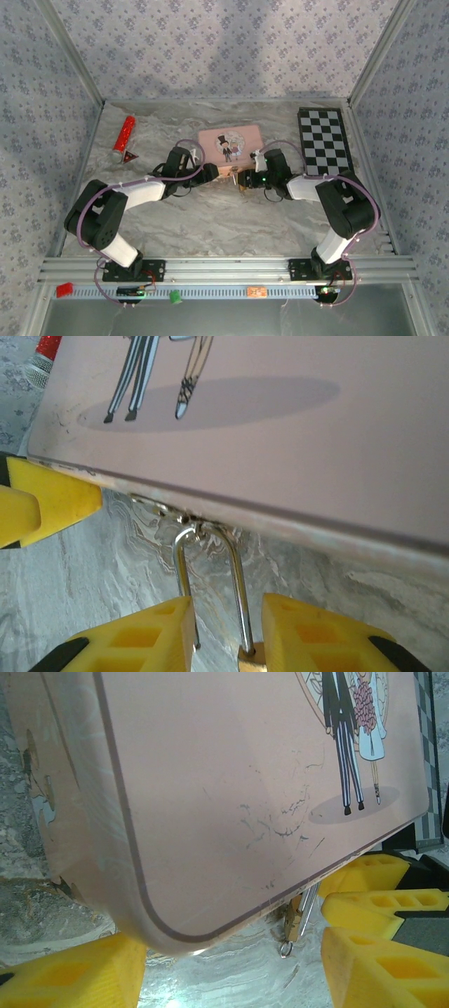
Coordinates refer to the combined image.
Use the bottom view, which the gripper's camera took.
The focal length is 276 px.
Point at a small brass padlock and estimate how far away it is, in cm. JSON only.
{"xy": [293, 915], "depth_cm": 20.1}
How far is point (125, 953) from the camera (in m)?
0.078
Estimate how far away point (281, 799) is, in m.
0.082
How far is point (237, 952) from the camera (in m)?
0.183
